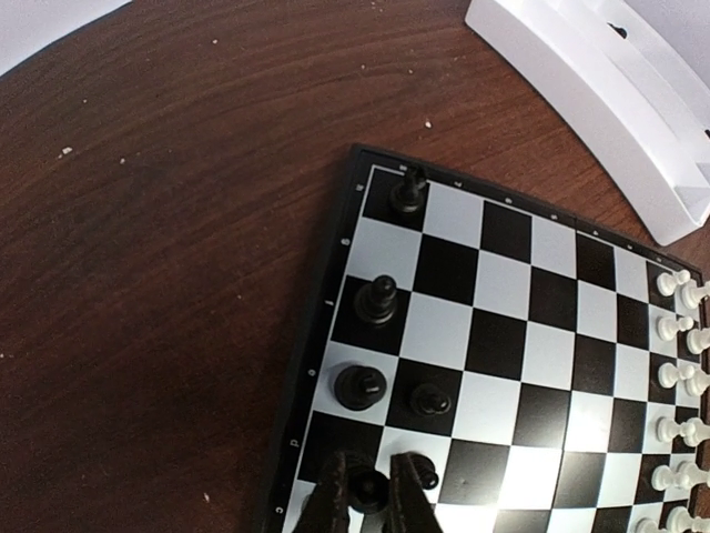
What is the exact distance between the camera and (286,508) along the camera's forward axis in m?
0.137

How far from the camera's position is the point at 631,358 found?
179mm

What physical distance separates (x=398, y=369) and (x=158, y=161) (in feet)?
0.604

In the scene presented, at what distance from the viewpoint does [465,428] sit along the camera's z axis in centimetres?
15.7

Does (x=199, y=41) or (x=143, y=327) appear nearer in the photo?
(x=143, y=327)

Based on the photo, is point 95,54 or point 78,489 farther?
point 95,54

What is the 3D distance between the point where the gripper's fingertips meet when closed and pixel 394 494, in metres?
0.022

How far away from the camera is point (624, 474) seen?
6.16 inches

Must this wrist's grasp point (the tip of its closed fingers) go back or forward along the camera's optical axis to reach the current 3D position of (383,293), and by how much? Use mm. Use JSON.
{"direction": "forward", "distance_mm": 52}

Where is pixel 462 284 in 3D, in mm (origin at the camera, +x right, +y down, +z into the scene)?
(48, 3, 180)

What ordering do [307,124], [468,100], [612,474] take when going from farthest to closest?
[468,100] > [307,124] > [612,474]

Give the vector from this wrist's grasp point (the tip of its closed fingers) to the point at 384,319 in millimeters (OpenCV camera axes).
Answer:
(8, -35, 70)

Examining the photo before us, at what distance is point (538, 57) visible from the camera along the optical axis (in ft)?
0.789

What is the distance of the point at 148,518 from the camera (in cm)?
13.8

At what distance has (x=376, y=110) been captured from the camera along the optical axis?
0.752ft

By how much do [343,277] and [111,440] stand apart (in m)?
0.146

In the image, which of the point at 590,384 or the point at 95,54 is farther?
the point at 95,54

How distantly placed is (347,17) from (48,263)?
0.290 meters

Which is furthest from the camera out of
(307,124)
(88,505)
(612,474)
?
(307,124)

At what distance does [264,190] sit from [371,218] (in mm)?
64

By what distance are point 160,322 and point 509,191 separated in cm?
20.5

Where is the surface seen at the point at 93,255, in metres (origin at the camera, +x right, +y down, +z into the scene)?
(-0.154, -0.013, 0.175)

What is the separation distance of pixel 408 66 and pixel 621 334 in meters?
0.235

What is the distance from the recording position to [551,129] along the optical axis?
0.250m

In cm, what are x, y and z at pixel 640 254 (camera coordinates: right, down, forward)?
(18.6, -1.6, 20.5)

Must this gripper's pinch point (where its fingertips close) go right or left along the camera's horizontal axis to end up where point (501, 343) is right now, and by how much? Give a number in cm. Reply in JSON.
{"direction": "right", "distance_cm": 6.6}

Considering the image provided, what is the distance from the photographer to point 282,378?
171 mm
